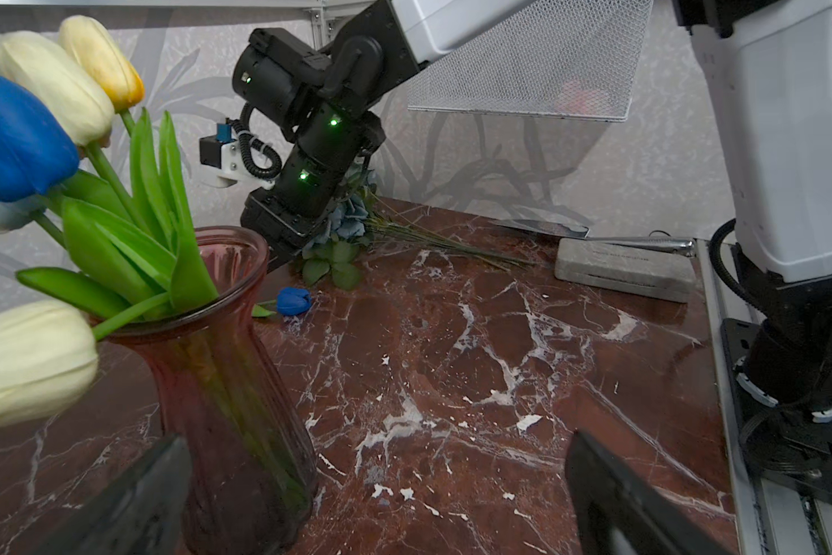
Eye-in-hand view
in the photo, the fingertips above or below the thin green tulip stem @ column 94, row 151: below
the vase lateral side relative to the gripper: left
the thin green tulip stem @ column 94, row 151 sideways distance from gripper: left by 125 mm
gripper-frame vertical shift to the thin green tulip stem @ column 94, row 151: up by 43 mm
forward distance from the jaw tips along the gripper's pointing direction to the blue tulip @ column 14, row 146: 65 mm
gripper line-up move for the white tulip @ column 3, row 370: left by 103 mm and up by 10 mm
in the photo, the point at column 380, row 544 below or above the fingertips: below
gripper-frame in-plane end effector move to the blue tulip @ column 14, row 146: left by 123 mm and up by 55 mm
